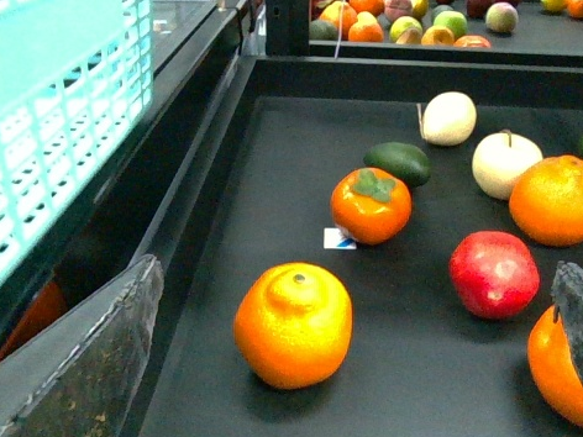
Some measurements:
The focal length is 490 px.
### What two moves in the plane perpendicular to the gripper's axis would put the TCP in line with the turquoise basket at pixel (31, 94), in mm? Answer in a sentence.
Move the gripper 160 millimetres left and 26 millimetres down.

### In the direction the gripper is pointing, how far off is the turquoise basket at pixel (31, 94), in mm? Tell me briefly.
Approximately 173 millimetres.

